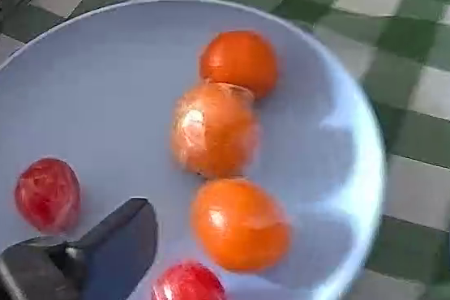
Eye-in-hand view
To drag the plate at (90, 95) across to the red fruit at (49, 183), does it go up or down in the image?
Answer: down
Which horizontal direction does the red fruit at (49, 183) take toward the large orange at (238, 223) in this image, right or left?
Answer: right
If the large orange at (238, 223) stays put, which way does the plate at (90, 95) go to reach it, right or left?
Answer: right
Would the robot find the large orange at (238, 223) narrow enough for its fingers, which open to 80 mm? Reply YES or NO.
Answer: YES
